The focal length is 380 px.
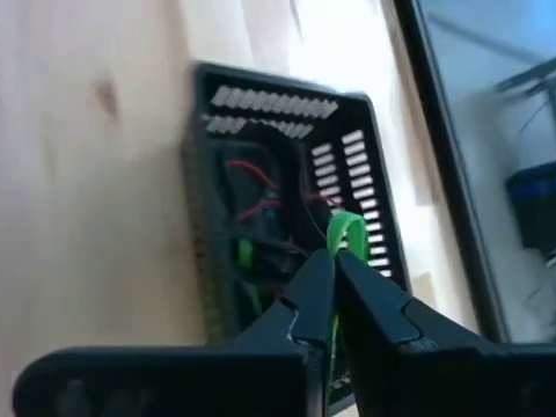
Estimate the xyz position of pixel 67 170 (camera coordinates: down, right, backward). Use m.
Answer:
(-0.017, -0.092, -0.172)

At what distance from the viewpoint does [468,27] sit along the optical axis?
7.876ft

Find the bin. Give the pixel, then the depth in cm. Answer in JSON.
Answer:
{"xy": [286, 174], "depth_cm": 22.3}

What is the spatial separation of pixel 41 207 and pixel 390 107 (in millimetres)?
267

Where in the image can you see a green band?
[346, 231]

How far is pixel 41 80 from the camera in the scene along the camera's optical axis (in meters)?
0.173

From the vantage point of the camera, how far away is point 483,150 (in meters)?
2.147

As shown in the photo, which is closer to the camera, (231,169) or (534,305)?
(231,169)

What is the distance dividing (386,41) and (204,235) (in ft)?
0.892

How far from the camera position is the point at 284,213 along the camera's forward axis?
21.4 centimetres

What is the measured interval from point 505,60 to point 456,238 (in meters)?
2.939

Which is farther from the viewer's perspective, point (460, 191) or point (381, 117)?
point (460, 191)

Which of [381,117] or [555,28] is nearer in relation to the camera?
[381,117]

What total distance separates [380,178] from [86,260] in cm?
15.3

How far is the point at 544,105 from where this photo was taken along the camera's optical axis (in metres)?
2.588

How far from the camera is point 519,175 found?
2.173m

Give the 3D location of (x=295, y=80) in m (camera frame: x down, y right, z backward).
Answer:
(-0.063, 0.009, -0.187)

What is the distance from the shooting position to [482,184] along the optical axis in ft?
6.736

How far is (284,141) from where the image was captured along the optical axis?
0.222 meters
